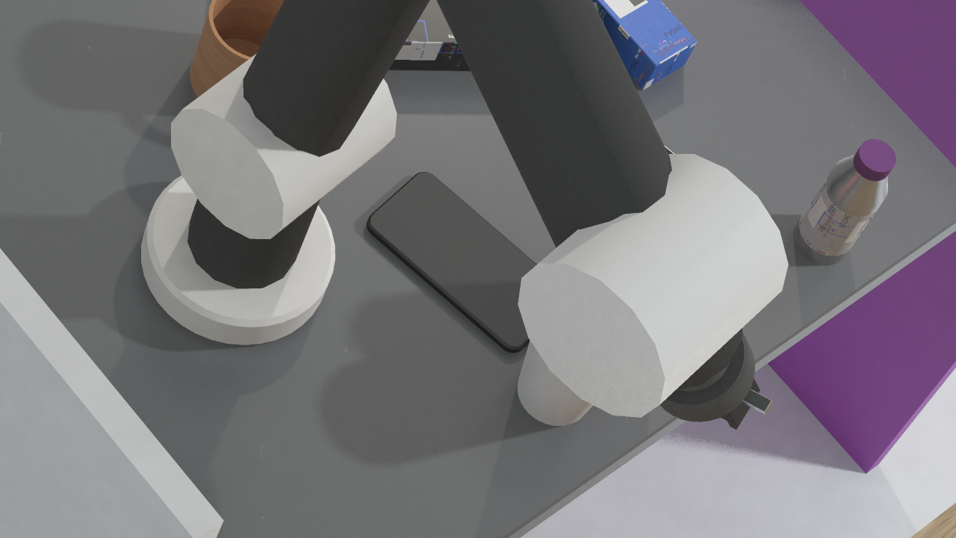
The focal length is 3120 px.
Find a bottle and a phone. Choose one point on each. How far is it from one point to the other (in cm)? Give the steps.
Bottle: pixel (845, 204), depth ≈ 240.9 cm
Phone: pixel (456, 255), depth ≈ 238.7 cm
Difference in the image plane ≈ 30.2 cm
Depth difference = 240.9 − 238.7 = 2.2 cm
Distance = √(difference in the image plane² + depth difference²) = √(30.2² + 2.2²) = 30.3 cm
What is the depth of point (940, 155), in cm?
256.7
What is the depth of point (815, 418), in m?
3.330
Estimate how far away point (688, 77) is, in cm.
254.2
